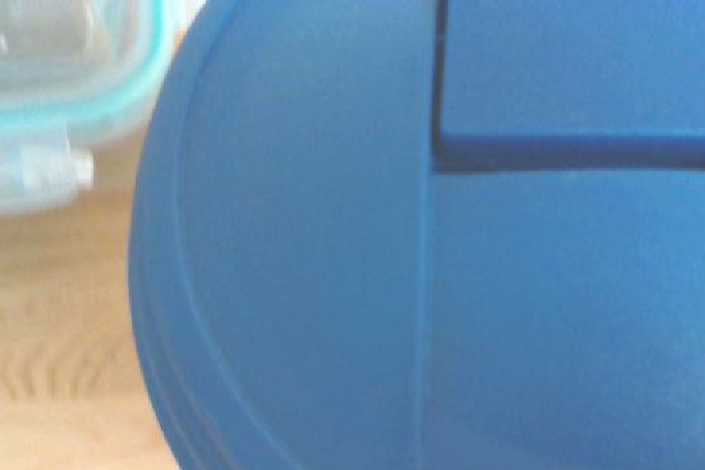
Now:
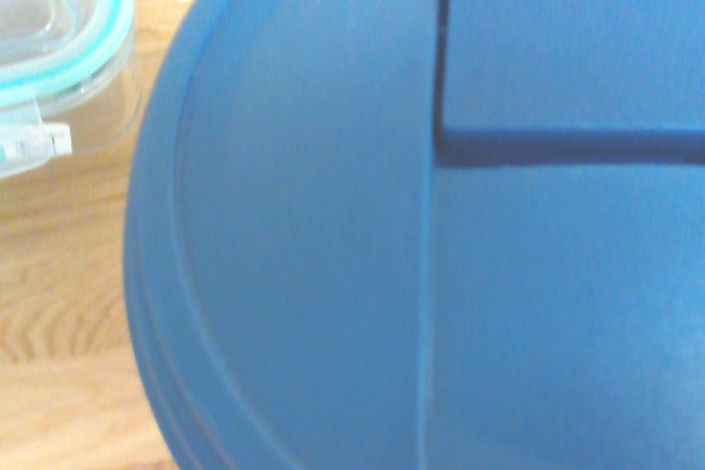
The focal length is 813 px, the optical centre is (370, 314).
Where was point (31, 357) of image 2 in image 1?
[31, 395]
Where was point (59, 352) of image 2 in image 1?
[61, 392]
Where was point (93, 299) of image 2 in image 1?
[101, 337]
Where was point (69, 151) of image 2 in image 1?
[89, 181]
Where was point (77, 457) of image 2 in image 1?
out of view
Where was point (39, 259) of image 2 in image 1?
[48, 289]
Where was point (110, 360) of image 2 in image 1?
[112, 406]
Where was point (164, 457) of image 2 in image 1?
out of view
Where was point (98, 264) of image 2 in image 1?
[110, 300]
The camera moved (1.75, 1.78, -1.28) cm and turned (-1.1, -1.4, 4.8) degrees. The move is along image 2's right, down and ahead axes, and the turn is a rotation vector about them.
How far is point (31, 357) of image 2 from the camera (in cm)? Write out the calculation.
Same point in image 1: (31, 395)
Lens distortion: small
With the camera's turn undone = (31, 395) rotated by (1.1, 1.4, -4.8) degrees = (62, 405)
Disparity in y = 405 - 357 = 48 px
Pixels from centre = 405 - 314 = 91 px
Depth = (focal length * move down - pixels from centre * move ahead) / disparity = (813 * 1.78 - 91 * (-1.28)) / 48 = (1447.14 - (-116.48)) / 48 = 1563.62 / 48 = 32.6 cm
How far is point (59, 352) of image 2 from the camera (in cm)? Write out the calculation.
Same point in image 1: (61, 392)
Lens distortion: small
With the camera's turn undone = (61, 392) rotated by (1.1, 1.4, -4.8) degrees = (91, 400)
Disparity in y = 400 - 352 = 48 px
Pixels from centre = 400 - 314 = 86 px
Depth = (focal length * move down - pixels from centre * move ahead) / disparity = (813 * 1.78 - 86 * (-1.28)) / 48 = (1447.14 - (-110.08)) / 48 = 1557.22 / 48 = 32.4 cm
